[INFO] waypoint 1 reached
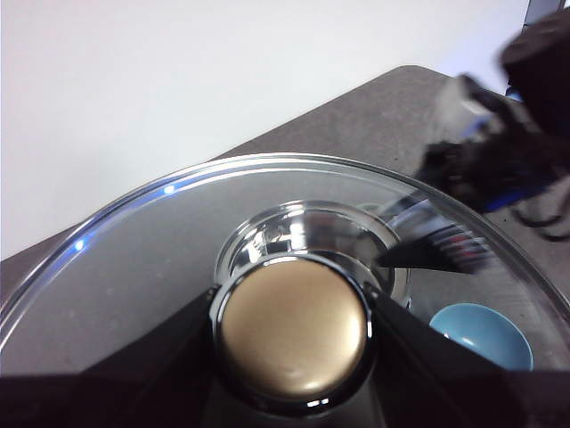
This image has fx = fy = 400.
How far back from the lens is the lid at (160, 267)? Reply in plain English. The z-distance from the camera to the lid at (160, 267) is 206 millimeters.
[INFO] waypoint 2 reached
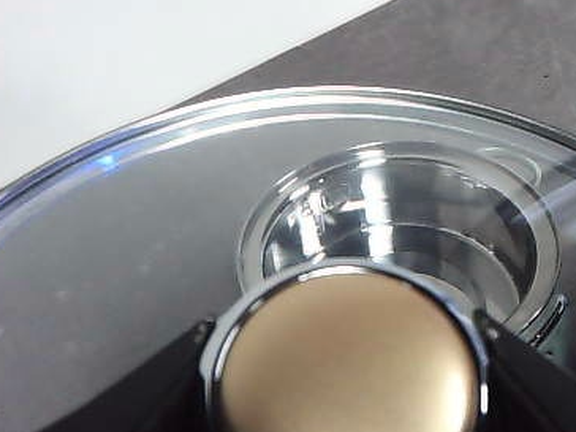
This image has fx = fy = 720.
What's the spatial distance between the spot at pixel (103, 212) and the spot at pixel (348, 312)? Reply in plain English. As the crow flies, the spot at pixel (103, 212) to the spot at pixel (348, 312) is 112 millimeters.
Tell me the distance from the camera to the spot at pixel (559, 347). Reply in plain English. The spot at pixel (559, 347) sits 176 millimeters from the camera.
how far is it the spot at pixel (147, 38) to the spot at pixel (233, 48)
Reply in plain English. The spot at pixel (233, 48) lies at a distance from the spot at pixel (147, 38) of about 120 millimeters.
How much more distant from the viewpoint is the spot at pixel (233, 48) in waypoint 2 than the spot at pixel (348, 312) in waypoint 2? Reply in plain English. Subtracting the depth of the spot at pixel (348, 312) in waypoint 2 from that of the spot at pixel (233, 48) in waypoint 2 gives 821 millimeters.
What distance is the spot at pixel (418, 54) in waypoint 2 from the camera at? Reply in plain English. As far as I can tell, the spot at pixel (418, 54) in waypoint 2 is 917 millimeters from the camera.
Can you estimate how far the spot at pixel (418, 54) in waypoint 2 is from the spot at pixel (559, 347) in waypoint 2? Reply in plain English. The Euclidean distance from the spot at pixel (559, 347) in waypoint 2 to the spot at pixel (418, 54) in waypoint 2 measures 787 millimeters.
